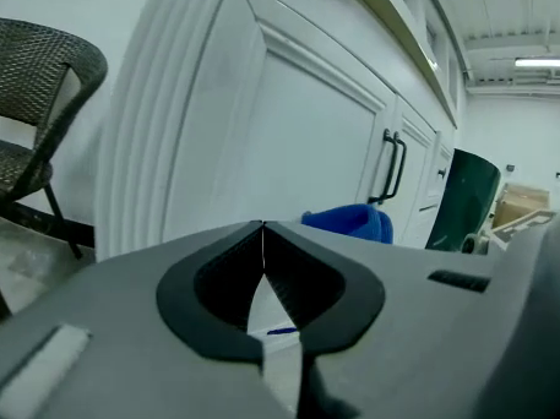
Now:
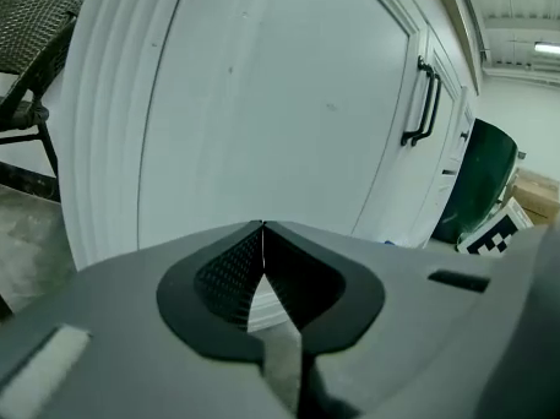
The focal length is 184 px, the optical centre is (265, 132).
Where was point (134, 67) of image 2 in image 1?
[149, 201]
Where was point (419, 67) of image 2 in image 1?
[385, 140]
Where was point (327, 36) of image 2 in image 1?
[295, 146]
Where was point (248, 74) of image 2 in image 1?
[231, 193]
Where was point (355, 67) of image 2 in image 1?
[320, 162]
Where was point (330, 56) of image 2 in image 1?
[297, 161]
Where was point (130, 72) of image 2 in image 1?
[147, 204]
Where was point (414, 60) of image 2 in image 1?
[380, 134]
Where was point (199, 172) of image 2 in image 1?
hidden
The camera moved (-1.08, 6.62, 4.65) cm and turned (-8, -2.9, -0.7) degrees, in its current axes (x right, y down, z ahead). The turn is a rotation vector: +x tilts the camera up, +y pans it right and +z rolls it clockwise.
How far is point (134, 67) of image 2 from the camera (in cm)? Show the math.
In image 1: (149, 201)
Lens distortion: too large to triangulate
Depth ~ 8.2 cm
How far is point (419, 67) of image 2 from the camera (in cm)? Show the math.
In image 1: (385, 140)
Lens distortion: too large to triangulate
Depth ~ 20.4 cm
